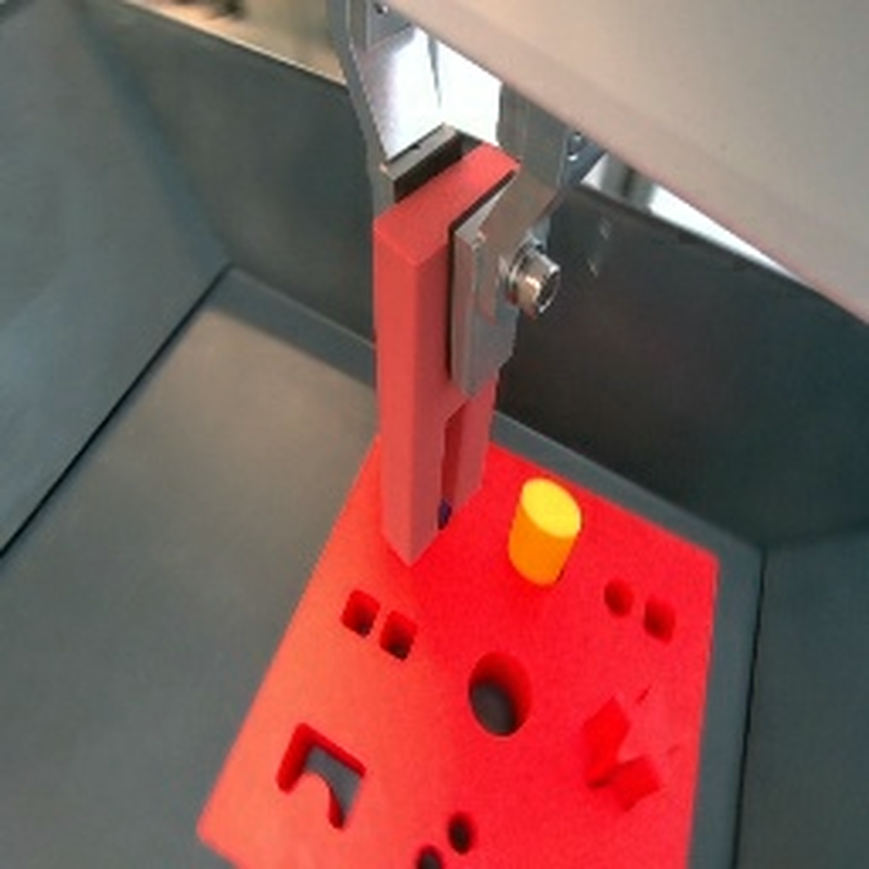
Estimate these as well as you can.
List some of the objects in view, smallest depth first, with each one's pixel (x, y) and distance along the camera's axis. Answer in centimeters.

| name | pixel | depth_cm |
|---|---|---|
| small red block | [643, 775] | 24.6 |
| small red block | [605, 731] | 26.5 |
| yellow cylinder | [544, 521] | 28.9 |
| red board with holes | [453, 711] | 29.3 |

